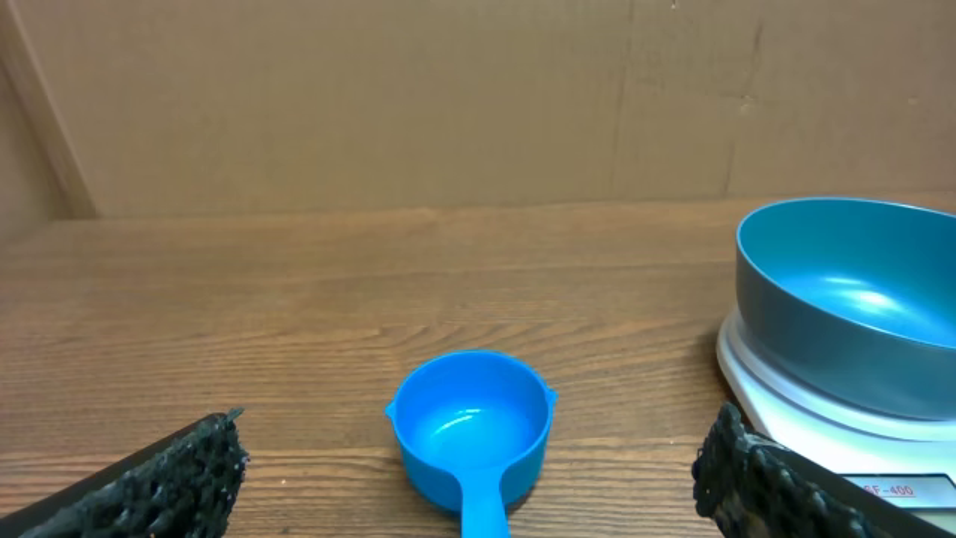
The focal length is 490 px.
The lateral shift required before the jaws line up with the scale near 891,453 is 21.9 cm right.
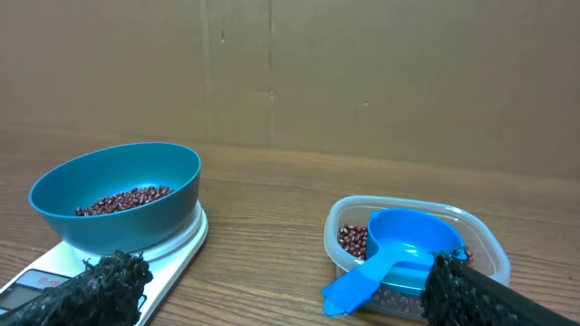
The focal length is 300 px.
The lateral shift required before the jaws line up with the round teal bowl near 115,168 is 22.9 cm left.
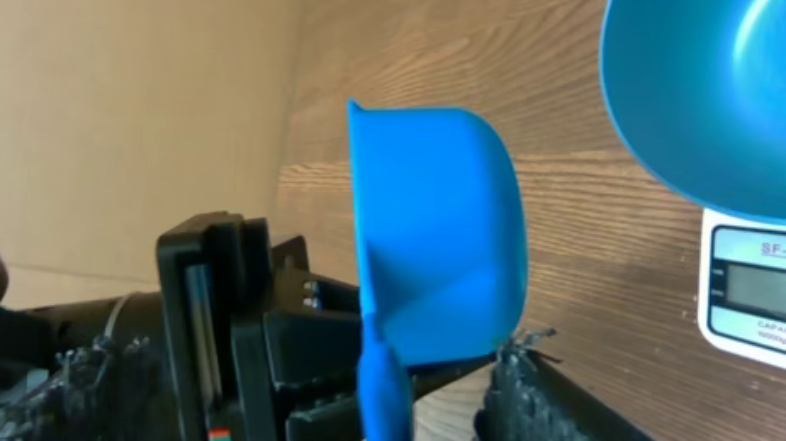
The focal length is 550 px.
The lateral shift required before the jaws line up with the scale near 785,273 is 21.0 cm right.
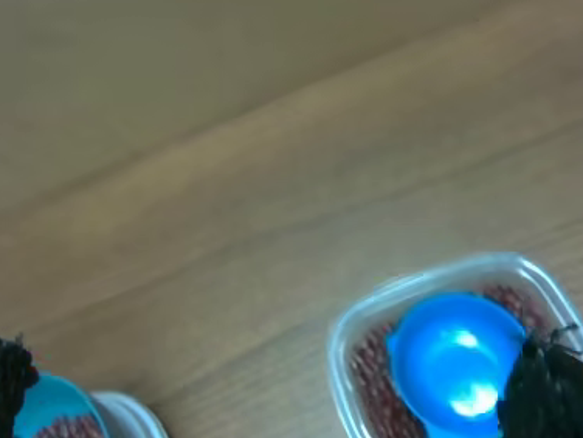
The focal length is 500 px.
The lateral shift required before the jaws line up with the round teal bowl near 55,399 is 17.1 cm left.
